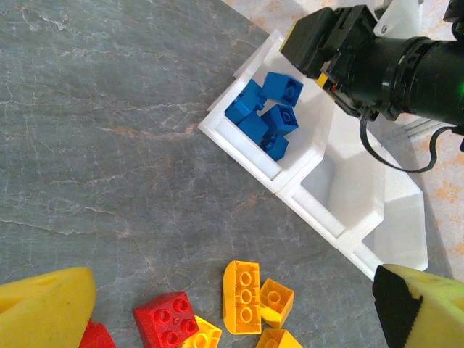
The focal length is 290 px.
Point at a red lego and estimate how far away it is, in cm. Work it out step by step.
Position in the image: (164, 320)
Opposite edges: (139, 330), (193, 313)
Size in pixels = sqrt((193 - 139)^2 + (330 - 313)^2) = 57 px
Actual size ≈ 4.4 cm
Depth = focal length * actual size / size in pixels = 290 * 4.4 / 57 = 22.4 cm
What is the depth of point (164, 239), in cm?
26.7
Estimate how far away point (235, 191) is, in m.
0.34
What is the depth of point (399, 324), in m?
0.08
